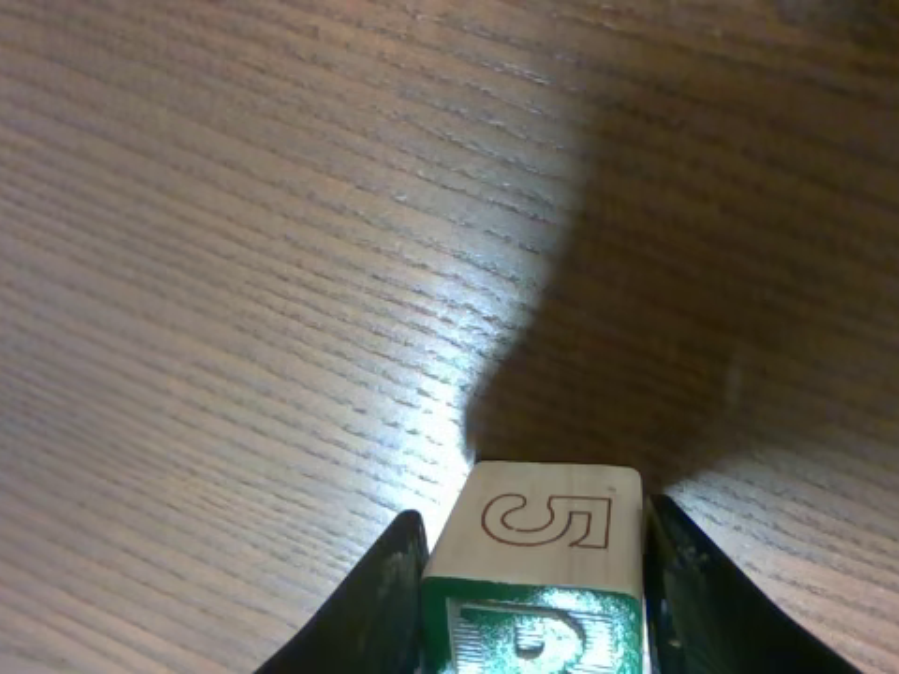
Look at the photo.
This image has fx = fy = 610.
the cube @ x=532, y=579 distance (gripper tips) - 2cm
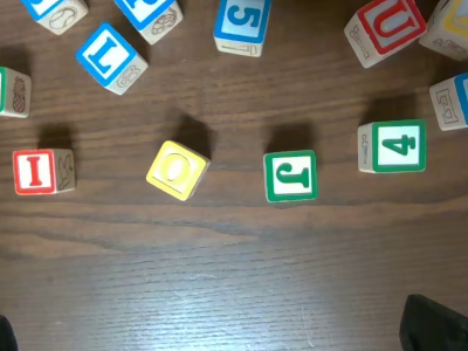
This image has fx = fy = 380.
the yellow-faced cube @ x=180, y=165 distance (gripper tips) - 16cm
